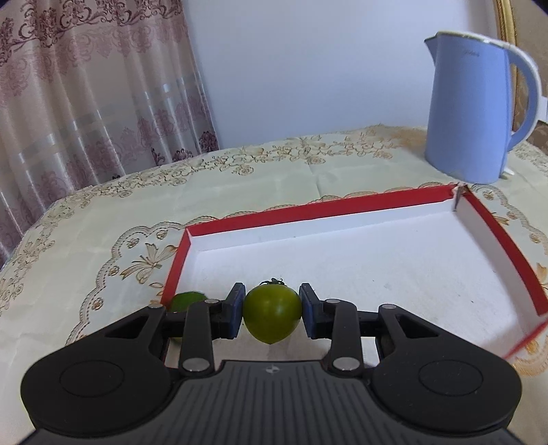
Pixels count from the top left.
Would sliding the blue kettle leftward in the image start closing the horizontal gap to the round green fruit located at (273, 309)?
Yes

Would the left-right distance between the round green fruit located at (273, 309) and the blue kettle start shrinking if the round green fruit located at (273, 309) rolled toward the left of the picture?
No

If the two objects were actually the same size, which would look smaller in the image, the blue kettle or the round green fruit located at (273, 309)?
The blue kettle

